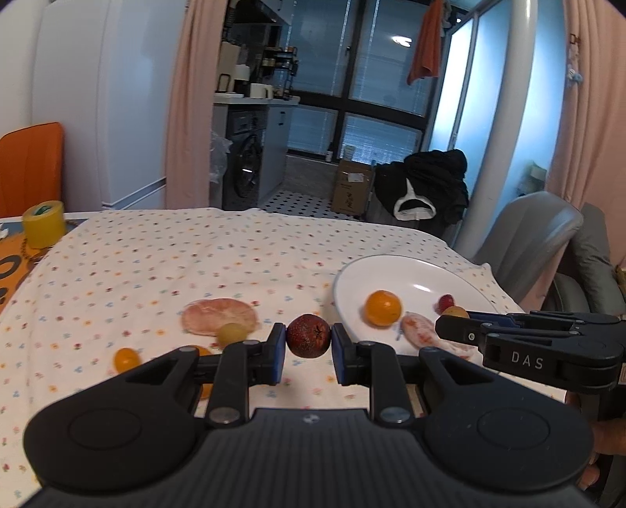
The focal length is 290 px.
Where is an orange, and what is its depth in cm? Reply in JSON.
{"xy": [383, 307], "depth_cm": 28.4}
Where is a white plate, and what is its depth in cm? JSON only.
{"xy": [418, 283], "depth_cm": 35.9}
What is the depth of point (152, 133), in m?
0.881
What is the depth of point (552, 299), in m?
0.983
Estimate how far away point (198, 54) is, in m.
0.879
